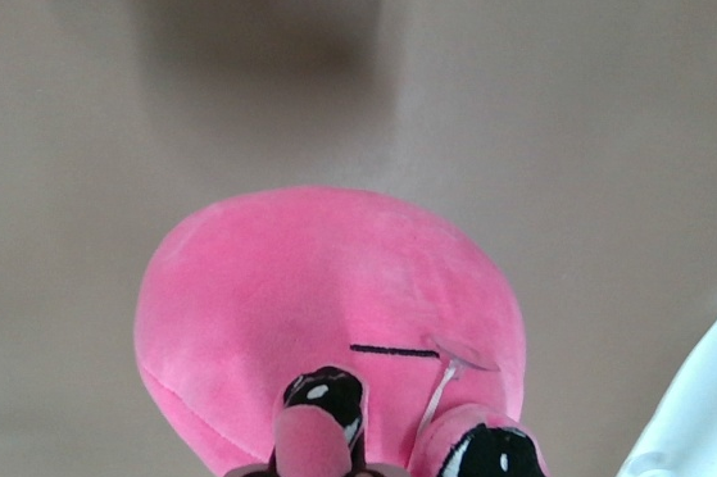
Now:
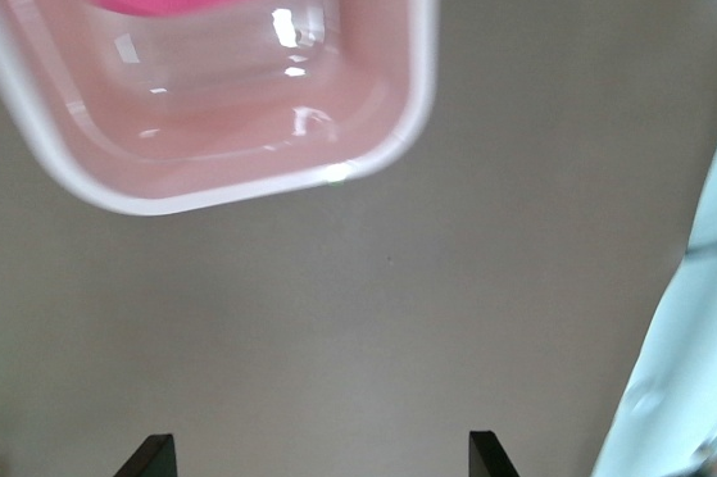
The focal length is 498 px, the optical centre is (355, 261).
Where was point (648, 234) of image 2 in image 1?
[693, 262]
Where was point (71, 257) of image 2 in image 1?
[23, 91]
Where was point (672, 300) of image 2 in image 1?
[705, 358]
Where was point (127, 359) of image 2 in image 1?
[64, 243]
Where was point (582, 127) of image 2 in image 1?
[644, 99]
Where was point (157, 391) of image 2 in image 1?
[90, 295]
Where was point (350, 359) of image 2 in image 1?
hidden
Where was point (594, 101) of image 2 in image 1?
[664, 69]
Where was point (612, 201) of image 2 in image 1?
[659, 207]
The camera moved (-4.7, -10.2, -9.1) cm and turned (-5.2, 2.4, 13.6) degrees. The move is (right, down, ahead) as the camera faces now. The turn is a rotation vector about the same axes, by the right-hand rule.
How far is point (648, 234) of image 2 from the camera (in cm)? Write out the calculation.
Same point in image 1: (693, 262)
Lens distortion: small
Without the rotation = (693, 262) rotated by (5.2, -2.4, -13.6) degrees = (653, 142)
Parallax in y = 142 - 234 = -92 px
Pixels from centre = 142 - 261 = -119 px
Depth = (focal length × move down - pixels from centre × move ahead) / parallax = (498 × (-10.2) - (-119) × (-9.1)) / (-92) = (-5079.6 - 1082.9) / (-92) = -6162.5 / (-92) = 67.0 cm
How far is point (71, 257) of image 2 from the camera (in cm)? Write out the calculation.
Same point in image 1: (23, 91)
Lens distortion: small
Without the rotation = (23, 91) rotated by (5.2, -2.4, -13.6) degrees = (-57, 125)
Parallax in y = 125 - 257 = -132 px
Pixels from centre = 125 - 261 = -136 px
Depth = (focal length × move down - pixels from centre × move ahead) / parallax = (498 × (-10.2) - (-136) × (-9.1)) / (-132) = (-5079.6 - 1237.6) / (-132) = -6317.2 / (-132) = 47.9 cm
